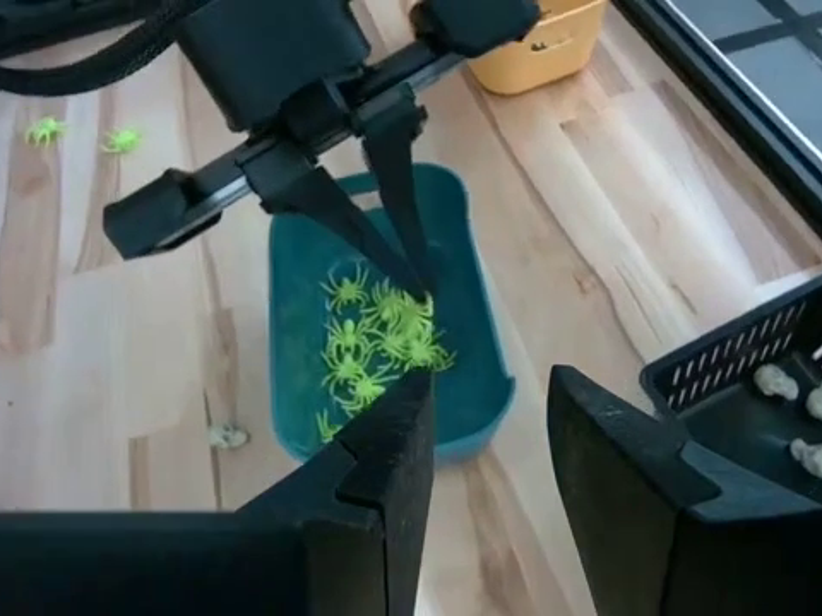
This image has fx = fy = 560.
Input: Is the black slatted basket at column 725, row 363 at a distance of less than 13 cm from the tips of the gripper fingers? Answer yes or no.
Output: No
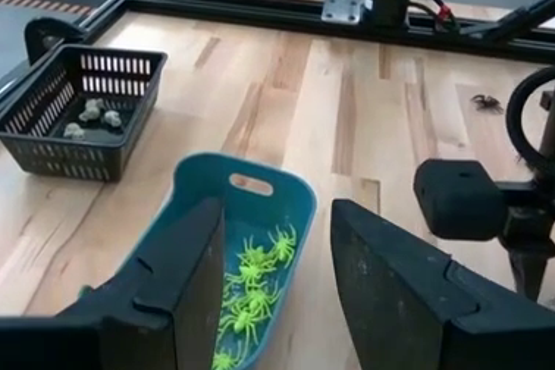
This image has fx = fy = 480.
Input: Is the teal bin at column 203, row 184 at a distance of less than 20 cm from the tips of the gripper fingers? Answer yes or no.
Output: No
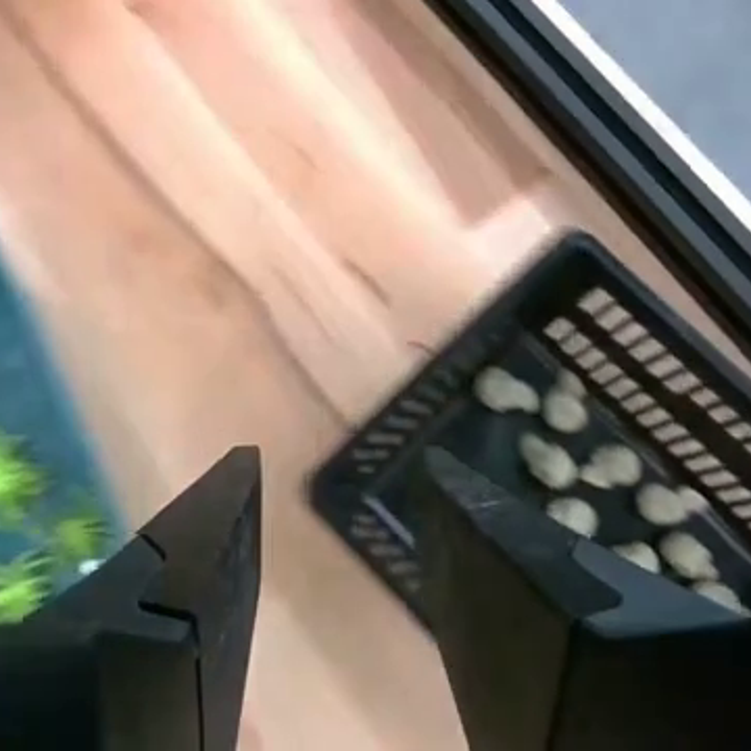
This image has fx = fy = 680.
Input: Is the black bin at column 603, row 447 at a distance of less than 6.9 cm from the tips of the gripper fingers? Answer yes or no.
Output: No
